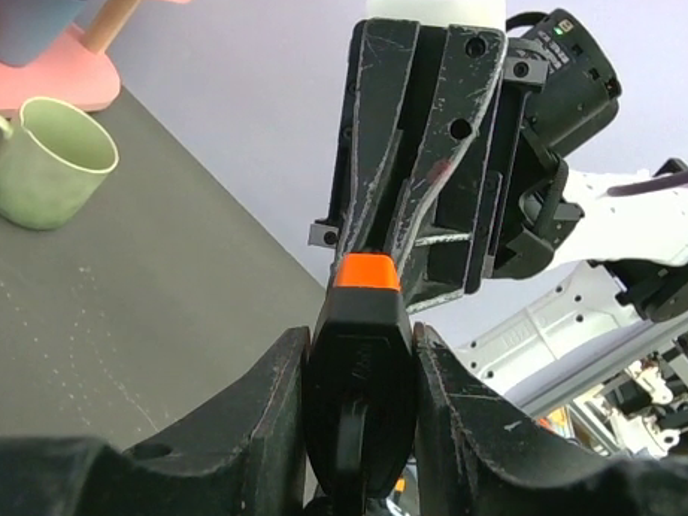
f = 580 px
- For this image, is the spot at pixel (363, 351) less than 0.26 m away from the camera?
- yes
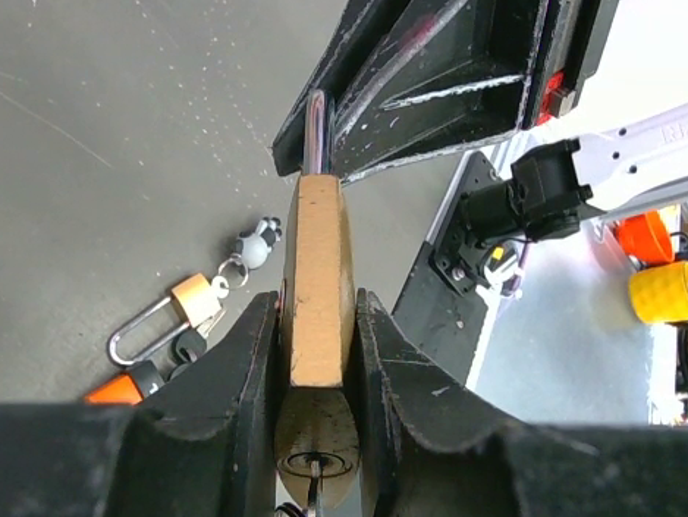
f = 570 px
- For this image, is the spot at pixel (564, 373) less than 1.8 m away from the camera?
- yes
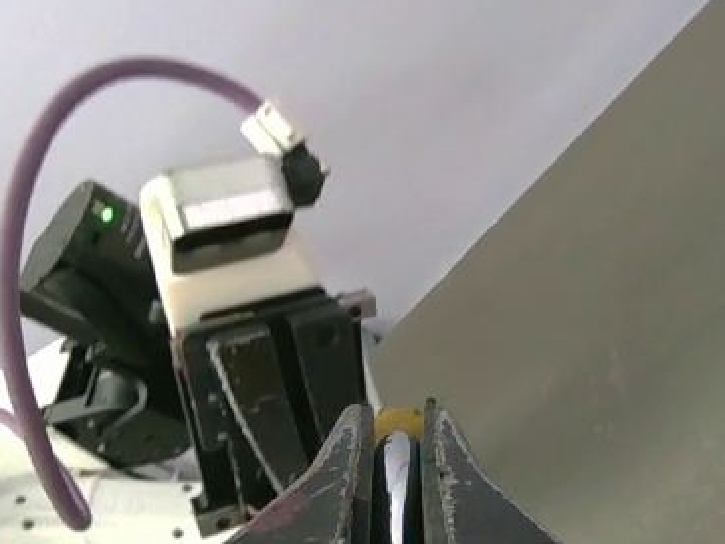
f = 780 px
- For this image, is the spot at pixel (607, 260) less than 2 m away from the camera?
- yes
